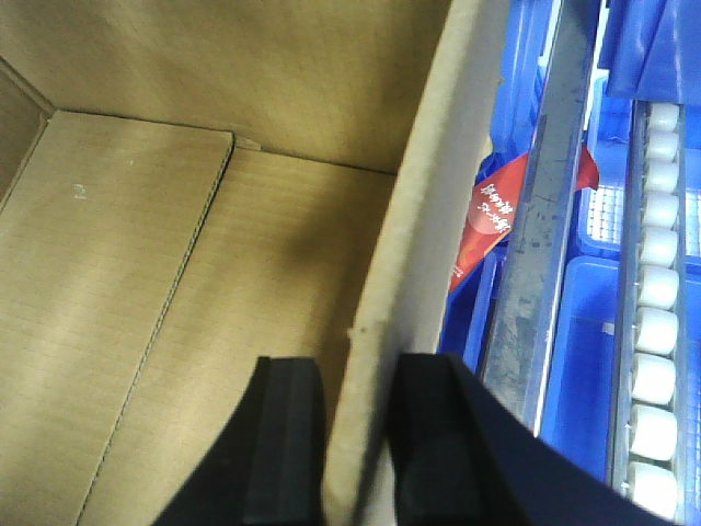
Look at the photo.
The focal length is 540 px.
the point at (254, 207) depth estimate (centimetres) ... 33.1
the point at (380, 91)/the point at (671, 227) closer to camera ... point at (380, 91)
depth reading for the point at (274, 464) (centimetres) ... 7.7
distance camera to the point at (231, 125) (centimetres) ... 32.3
